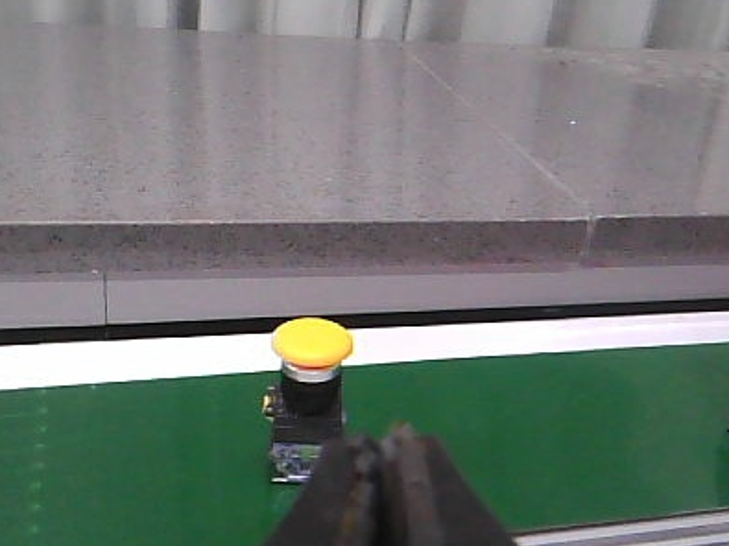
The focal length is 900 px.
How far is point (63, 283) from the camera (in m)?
0.651
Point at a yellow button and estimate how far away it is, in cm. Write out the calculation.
Position in the image: (312, 344)
Opposite edges: (274, 343), (351, 343)
Size in pixels = 351 − 274 = 77 px
Real size ≈ 3.6 cm
Distance = focal length × real size ÷ size in pixels = 900 × 3.6 ÷ 77 = 42.1 cm
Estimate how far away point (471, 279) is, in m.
0.729
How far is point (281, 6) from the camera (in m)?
1.244
